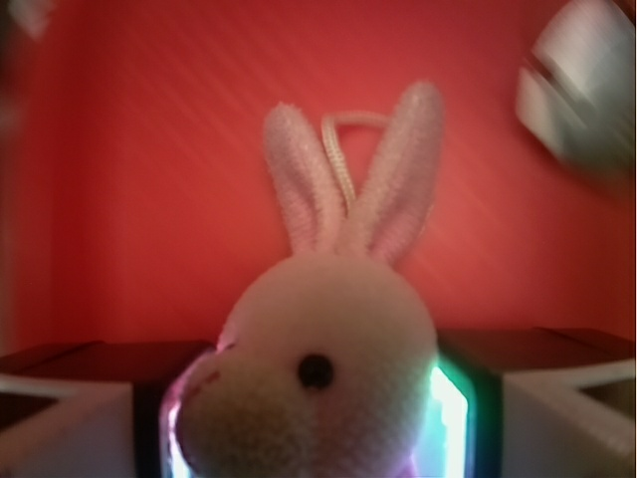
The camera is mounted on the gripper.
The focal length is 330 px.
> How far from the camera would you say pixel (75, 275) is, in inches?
About 4.0 inches.
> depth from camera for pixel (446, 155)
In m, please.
About 0.088 meters.
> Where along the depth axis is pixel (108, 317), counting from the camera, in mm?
About 98 millimeters.
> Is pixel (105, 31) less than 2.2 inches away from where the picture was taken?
No.
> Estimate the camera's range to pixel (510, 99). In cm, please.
About 8.6 centimeters.
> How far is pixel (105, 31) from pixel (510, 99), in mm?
About 131 millimeters.
